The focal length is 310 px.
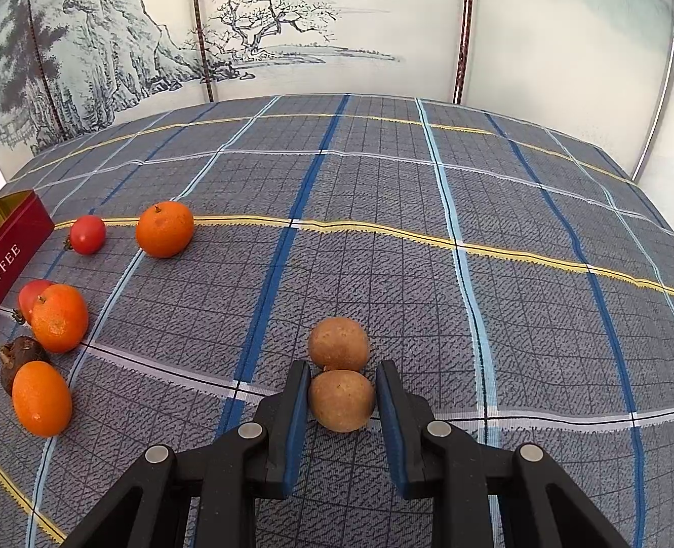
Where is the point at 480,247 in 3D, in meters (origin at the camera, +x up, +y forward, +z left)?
(0.017, 0.180, -0.089)

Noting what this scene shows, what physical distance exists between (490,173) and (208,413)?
0.28 m

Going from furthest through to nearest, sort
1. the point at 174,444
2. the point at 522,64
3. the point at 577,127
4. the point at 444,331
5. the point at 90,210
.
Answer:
the point at 577,127, the point at 522,64, the point at 90,210, the point at 444,331, the point at 174,444

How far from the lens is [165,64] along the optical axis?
0.48 m

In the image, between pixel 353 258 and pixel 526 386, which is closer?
pixel 526 386

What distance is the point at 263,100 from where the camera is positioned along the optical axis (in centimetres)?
41.0

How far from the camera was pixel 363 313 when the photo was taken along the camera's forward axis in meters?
0.15

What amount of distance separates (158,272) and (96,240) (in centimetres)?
7.4

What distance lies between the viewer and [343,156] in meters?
0.26

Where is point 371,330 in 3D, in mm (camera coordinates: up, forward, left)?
(-26, 141, -16)

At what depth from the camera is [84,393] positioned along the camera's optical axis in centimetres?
11.5

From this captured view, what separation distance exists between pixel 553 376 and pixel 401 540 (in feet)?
0.34

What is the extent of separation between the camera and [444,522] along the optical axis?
0.04 meters

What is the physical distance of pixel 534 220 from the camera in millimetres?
202

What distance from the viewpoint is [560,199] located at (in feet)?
0.74

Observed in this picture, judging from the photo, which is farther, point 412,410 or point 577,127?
point 577,127

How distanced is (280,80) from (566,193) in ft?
1.70

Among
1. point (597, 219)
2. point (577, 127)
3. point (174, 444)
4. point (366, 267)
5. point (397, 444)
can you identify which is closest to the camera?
point (397, 444)

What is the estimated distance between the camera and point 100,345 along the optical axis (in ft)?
0.45

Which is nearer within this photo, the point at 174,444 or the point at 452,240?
the point at 174,444

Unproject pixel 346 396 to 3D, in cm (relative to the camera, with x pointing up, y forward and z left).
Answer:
(-4.1, 10.0, -0.3)

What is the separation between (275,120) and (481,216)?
0.27 metres

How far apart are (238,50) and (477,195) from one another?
540 millimetres
